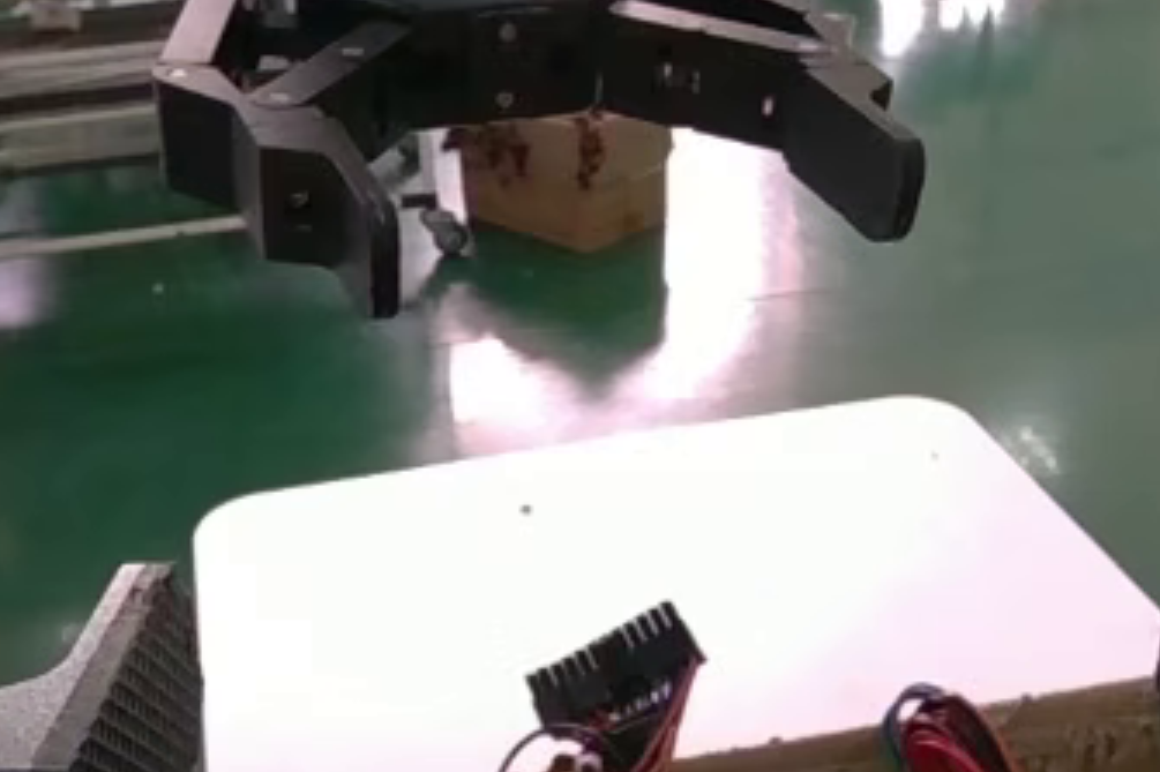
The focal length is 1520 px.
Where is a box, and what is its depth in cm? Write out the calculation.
Location: (555, 171)
Opposite edges: (465, 183), (663, 183)
Span in pixels = 663 - 465 = 198 px
Actual span ≈ 41.2 cm
Depth = focal length · actual span / span in pixels = 1520 · 41.2 / 198 = 316.3 cm
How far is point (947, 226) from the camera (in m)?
3.207
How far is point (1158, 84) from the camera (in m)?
3.931
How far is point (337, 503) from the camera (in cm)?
106.0
